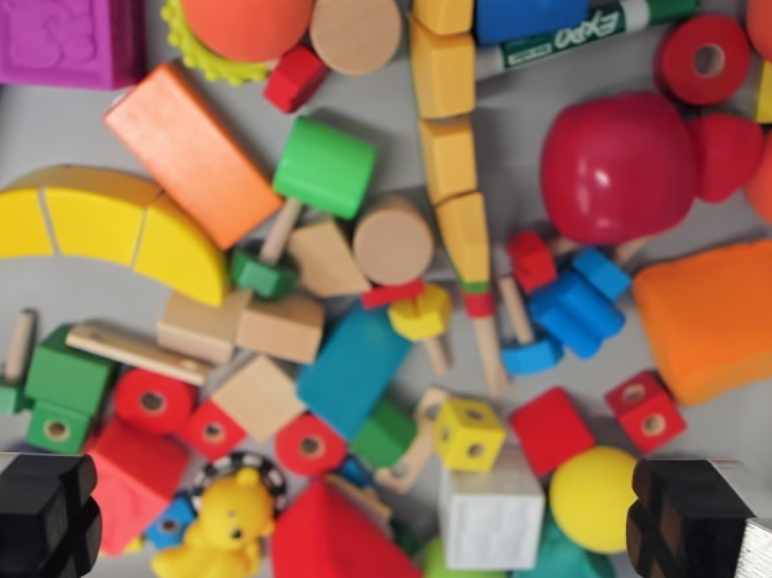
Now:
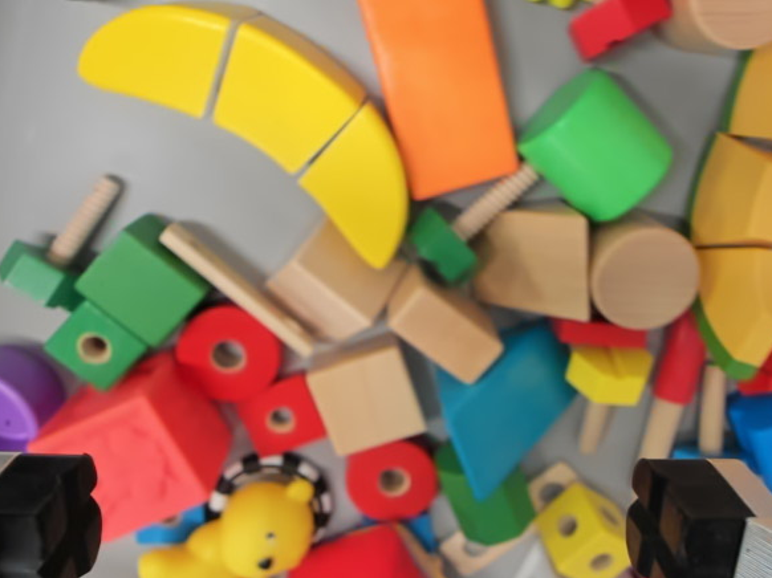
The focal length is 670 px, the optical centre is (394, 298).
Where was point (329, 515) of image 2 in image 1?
[283, 485]
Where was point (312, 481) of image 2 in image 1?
[256, 467]
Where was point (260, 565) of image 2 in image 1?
[233, 536]
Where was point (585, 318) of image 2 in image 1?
[369, 288]
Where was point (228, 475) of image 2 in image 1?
[197, 482]
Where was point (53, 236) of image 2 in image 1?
[5, 363]
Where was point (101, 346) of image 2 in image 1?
[61, 427]
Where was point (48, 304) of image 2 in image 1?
[14, 411]
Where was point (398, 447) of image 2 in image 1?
[302, 421]
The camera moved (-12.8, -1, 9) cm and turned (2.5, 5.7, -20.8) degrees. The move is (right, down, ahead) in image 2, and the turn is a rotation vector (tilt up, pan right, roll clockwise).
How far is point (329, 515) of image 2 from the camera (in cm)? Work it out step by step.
Match in image 1: (283, 485)
Lens distortion: small
With the camera's turn undone = (283, 485) rotated by (-2.5, -5.7, 20.8) degrees = (145, 456)
Shift in x = 145 − 329 = -184 px
Pixels from centre = 145 − 394 = -249 px
Depth = (focal length × move right − pixels from centre × move ahead) ÷ shift = (670 × (-12.8) − (-249) × 9) ÷ (-184) = (-8576 − (-2241)) ÷ (-184) = -6335 ÷ (-184) = 34.4 cm
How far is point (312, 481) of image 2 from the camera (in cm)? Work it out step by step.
Match in image 1: (256, 467)
Lens distortion: small
With the camera's turn undone = (256, 467) rotated by (-2.5, -5.7, 20.8) degrees = (125, 428)
Shift in x = 125 − 312 = -187 px
Pixels from centre = 125 − 394 = -269 px
Depth = (focal length × move right − pixels from centre × move ahead) ÷ shift = (670 × (-12.8) − (-269) × 9) ÷ (-187) = (-8576 − (-2421)) ÷ (-187) = -6155 ÷ (-187) = 32.9 cm
